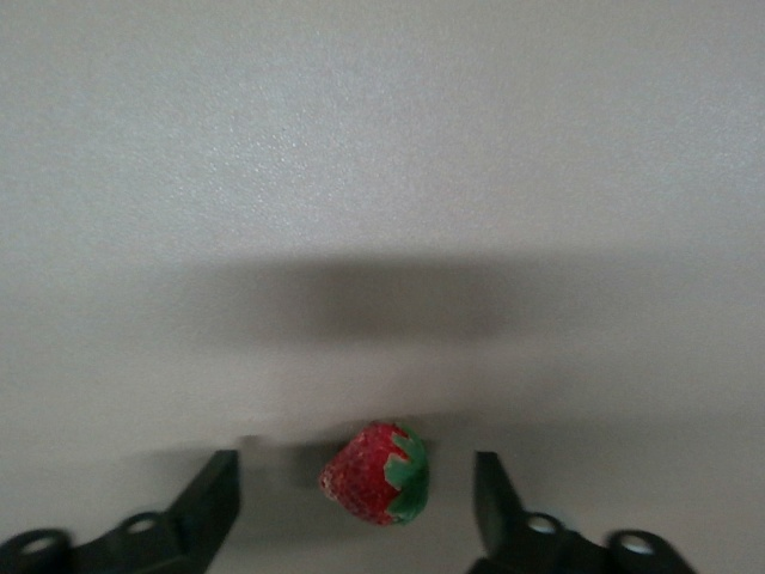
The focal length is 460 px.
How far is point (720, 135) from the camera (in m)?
0.152
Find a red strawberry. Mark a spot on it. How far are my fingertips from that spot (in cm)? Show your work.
Where the fingertips would meet: at (357, 467), depth ≈ 16.4 cm
Red strawberry: at (378, 475), depth ≈ 13.7 cm
Forward = object depth - fingertip depth = 13.7 - 16.4 = -2.7 cm
Right of the fingertips ≈ 0.8 cm
Down from the fingertips ≈ -0.8 cm
Total distance = √(forward² + right² + down²) = √((-2.7)² + 0.8² + (-0.8)²) = 2.9 cm
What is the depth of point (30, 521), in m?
0.158
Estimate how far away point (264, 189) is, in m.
0.147
